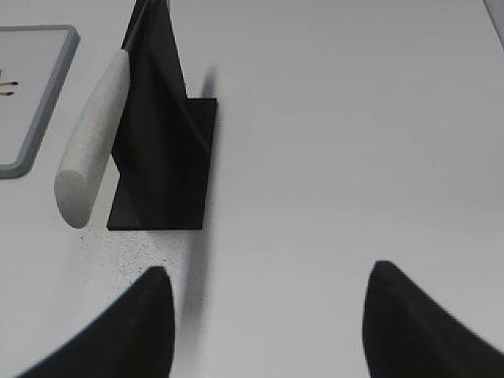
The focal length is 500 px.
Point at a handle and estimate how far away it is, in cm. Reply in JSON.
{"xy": [93, 137], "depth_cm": 27.4}
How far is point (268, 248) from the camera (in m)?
0.399
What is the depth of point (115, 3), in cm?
61.7
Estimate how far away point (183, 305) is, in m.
0.372
